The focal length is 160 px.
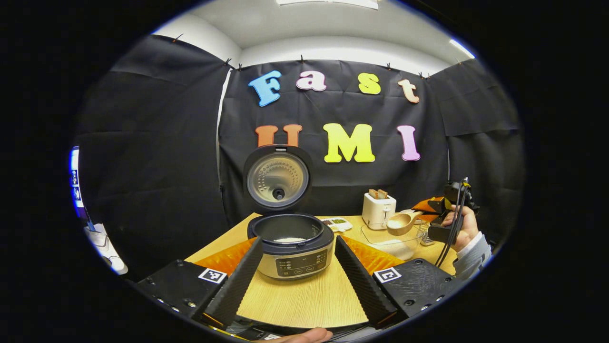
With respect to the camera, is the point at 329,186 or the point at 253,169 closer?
the point at 253,169

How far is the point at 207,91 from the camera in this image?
797mm

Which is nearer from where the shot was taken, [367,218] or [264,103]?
[367,218]

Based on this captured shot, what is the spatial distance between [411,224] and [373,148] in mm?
774

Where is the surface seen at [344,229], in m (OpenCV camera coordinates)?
(0.191, 0.300, 0.654)

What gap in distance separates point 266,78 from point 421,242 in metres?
1.516

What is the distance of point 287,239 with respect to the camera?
453 mm

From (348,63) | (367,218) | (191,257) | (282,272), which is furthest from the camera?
(348,63)

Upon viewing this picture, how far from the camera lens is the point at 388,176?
93.7 cm

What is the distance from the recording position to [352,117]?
98.2 cm

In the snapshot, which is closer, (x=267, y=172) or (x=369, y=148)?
(x=267, y=172)

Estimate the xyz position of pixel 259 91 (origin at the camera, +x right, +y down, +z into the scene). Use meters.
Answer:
(-0.348, -0.726, 0.993)

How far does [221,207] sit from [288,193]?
75.6cm

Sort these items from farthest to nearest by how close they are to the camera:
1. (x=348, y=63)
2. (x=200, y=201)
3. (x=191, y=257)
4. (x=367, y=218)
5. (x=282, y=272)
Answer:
(x=348, y=63)
(x=200, y=201)
(x=367, y=218)
(x=191, y=257)
(x=282, y=272)

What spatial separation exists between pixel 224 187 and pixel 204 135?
0.455 m

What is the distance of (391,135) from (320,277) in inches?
42.19

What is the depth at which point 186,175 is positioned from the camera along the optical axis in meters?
0.740

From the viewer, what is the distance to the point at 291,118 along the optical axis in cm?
100.3

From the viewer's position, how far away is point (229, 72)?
94.7 centimetres

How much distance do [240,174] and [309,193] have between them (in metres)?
0.667

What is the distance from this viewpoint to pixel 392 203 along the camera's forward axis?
604mm

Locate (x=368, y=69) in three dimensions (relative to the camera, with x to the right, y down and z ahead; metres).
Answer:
(0.560, -1.017, 0.925)

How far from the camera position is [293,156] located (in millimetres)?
448
